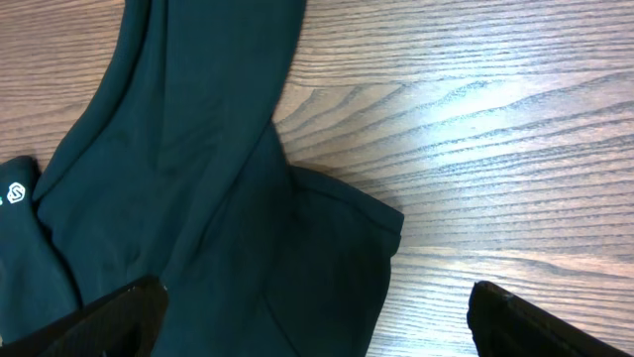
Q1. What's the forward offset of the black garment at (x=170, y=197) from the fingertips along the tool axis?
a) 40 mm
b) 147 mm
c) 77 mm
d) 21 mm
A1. b)

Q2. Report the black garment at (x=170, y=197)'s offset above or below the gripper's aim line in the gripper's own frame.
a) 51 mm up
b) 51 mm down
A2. b)

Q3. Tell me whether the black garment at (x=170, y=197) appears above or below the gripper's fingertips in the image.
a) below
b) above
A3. b)

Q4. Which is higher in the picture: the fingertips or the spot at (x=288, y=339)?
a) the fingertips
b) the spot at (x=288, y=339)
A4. a)

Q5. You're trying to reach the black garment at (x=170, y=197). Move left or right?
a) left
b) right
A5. a)

